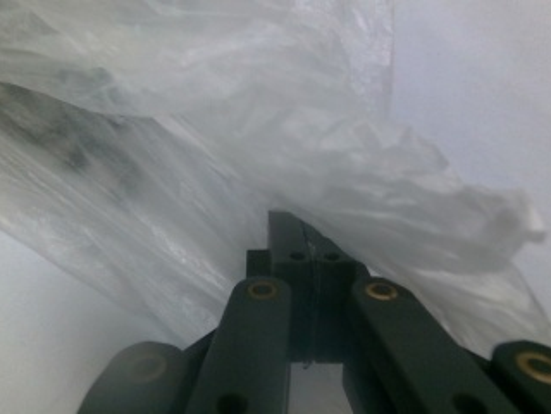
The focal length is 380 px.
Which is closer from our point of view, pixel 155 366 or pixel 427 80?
pixel 155 366

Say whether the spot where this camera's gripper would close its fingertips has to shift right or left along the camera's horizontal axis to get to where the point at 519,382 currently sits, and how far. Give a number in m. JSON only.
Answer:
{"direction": "right", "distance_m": 0.030}

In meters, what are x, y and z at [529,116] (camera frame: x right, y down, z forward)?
(0.104, -0.037, 0.155)

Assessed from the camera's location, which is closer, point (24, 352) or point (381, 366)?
point (381, 366)

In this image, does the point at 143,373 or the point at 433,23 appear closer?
the point at 143,373

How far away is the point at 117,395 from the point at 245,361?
18 millimetres

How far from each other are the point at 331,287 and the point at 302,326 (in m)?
0.011

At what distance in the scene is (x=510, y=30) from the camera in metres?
0.166

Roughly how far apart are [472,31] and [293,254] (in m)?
0.144

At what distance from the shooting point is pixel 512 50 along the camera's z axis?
163 millimetres

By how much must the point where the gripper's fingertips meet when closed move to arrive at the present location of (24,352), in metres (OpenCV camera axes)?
(-0.083, 0.039, 0.000)

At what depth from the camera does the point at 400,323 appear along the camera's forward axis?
0.064 m

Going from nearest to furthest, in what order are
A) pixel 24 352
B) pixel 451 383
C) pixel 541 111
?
pixel 451 383
pixel 24 352
pixel 541 111

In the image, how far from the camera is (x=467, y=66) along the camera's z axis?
160 mm

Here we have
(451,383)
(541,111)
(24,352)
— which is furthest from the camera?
(541,111)

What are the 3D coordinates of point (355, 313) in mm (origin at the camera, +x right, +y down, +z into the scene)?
(15, 20, 71)

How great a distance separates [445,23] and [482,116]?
46 mm

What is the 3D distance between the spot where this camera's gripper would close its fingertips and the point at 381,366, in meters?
0.058

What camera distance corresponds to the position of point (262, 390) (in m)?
0.049

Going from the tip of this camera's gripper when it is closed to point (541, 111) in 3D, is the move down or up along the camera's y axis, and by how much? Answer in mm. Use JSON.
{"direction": "up", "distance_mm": 46}

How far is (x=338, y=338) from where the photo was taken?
0.081 metres

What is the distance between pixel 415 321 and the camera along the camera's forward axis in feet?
0.211

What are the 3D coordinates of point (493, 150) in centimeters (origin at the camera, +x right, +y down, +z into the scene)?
(8.7, -2.2, 15.2)

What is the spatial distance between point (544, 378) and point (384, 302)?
0.082ft

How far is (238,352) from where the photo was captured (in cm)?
5.6

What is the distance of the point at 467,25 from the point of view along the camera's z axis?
16.5 centimetres
